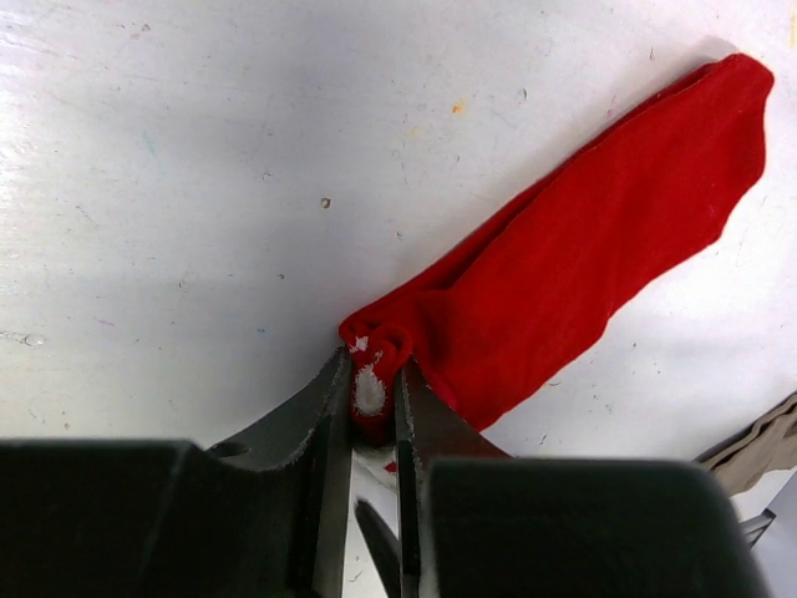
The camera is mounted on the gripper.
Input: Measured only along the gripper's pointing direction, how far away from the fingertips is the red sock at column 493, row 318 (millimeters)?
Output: 17 mm
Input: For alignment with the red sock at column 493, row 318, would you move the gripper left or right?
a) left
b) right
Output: b
